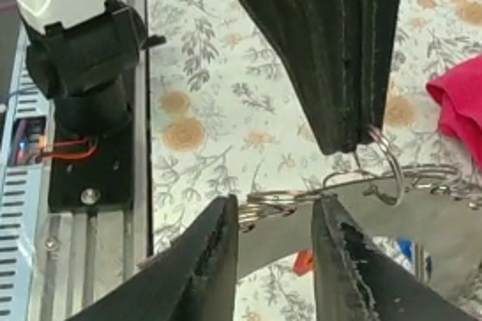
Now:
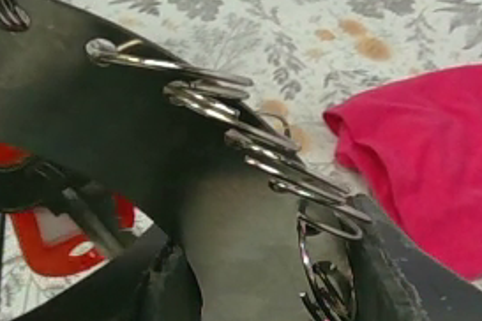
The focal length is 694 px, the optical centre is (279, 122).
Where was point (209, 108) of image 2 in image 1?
moved
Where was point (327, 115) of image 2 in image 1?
[430, 86]
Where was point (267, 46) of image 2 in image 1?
hidden
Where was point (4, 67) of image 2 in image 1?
moved
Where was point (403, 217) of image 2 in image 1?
out of view
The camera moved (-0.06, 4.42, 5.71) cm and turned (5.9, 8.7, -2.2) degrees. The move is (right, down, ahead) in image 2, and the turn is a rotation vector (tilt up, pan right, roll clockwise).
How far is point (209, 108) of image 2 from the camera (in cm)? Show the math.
Match in image 1: it moved, so can't triangulate
Depth by eye ≈ 9.3 cm
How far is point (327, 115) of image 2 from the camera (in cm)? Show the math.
Match in image 1: (430, 86)
Lens distortion: small
With the camera's turn undone = (430, 86) rotated by (-5.9, -8.7, 2.2) degrees = (322, 161)
Disparity in y = 161 - 115 = 46 px
Pixels from centre = 161 - 122 = 39 px
Depth = (focal length · move down - pixels from centre · move ahead) / disparity = (694 · 4.42 - 39 · 5.71) / 46 = (3067.48 - 222.69) / 46 = 2844.79 / 46 = 61.8 cm
